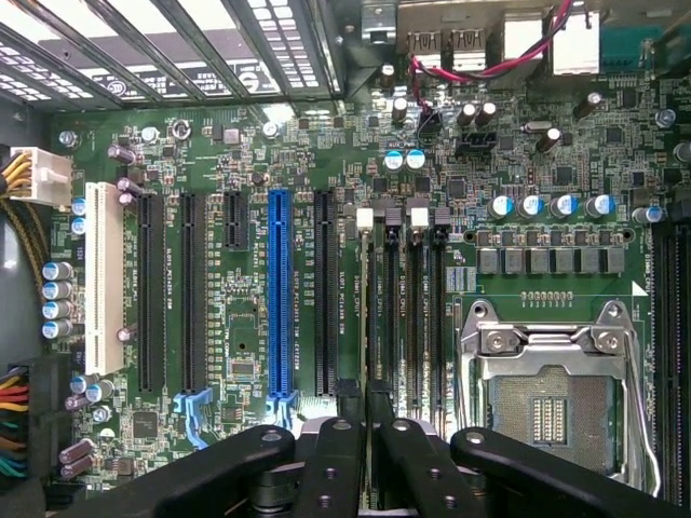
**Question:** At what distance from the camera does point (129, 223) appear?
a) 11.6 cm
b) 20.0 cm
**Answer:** b)

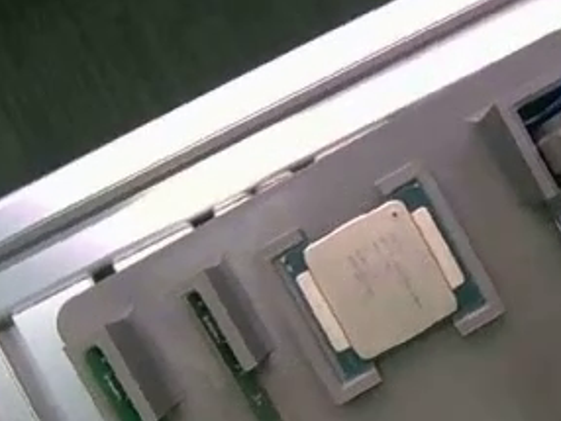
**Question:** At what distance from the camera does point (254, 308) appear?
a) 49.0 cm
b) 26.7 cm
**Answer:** b)

